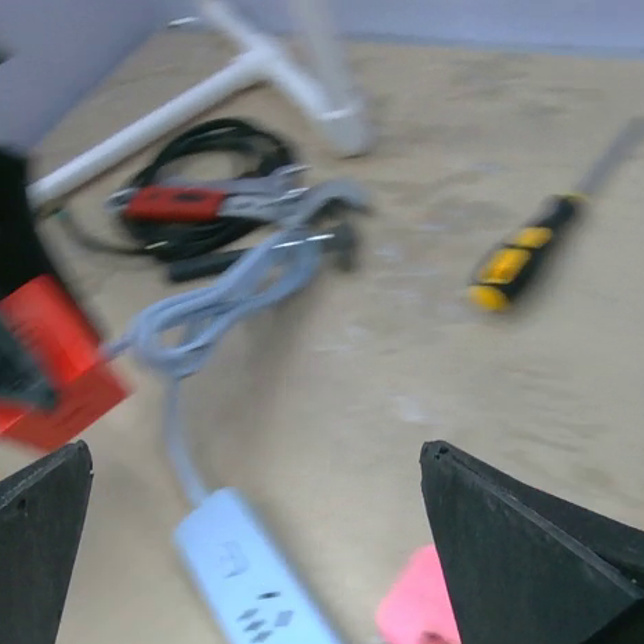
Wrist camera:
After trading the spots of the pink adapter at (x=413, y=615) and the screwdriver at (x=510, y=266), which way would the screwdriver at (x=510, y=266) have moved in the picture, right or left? left
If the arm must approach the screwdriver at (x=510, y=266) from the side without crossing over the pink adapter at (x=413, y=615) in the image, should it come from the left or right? right
